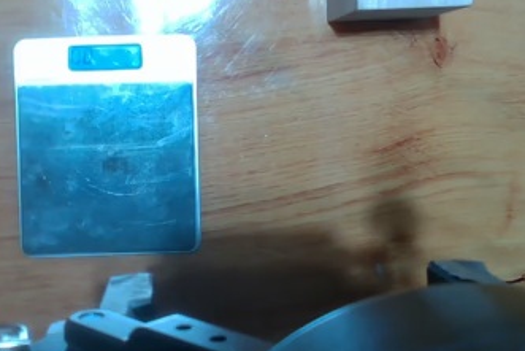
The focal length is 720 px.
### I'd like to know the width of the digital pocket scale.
The digital pocket scale is roughly 10.3 centimeters across.

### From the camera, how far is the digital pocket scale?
The distance between the lens and the digital pocket scale is 41.3 centimeters.

